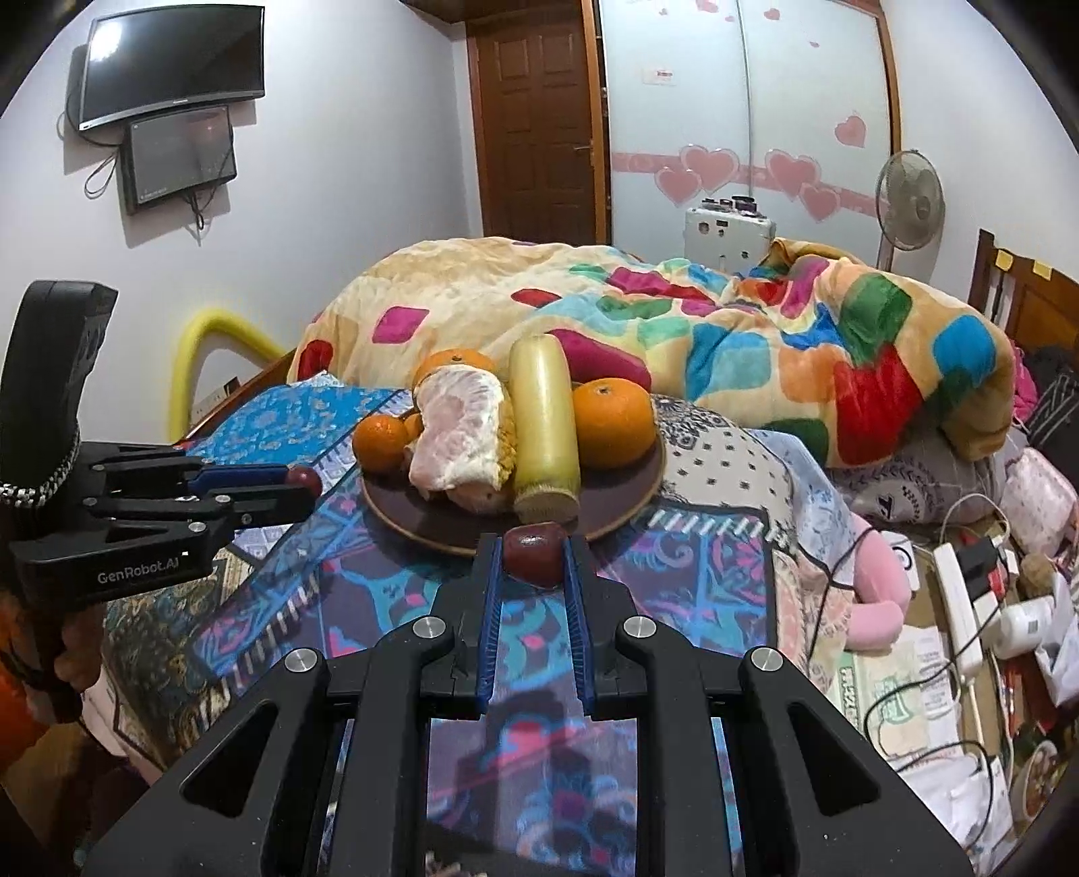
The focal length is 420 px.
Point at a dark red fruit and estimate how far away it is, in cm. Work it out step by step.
Position in the image: (533, 558)
Endpoints: (531, 583), (535, 524)
Span in pixels = √((535 - 531)² + (583 - 524)²) = 59 px
Real span ≈ 1.8 cm
Distance = focal length · real span / span in pixels = 420 · 1.8 / 59 = 12.8 cm
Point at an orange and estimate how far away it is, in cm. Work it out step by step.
Position in the image: (612, 409)
Endpoints: (610, 377), (620, 467)
Span in pixels = √((620 - 610)² + (467 - 377)²) = 91 px
Real span ≈ 5.5 cm
Distance = focal length · real span / span in pixels = 420 · 5.5 / 91 = 25.4 cm
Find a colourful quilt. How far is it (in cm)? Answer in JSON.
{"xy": [833, 351], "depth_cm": 45.3}
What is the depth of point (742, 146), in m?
1.348
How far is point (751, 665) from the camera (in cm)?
6.1
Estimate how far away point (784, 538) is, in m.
0.206
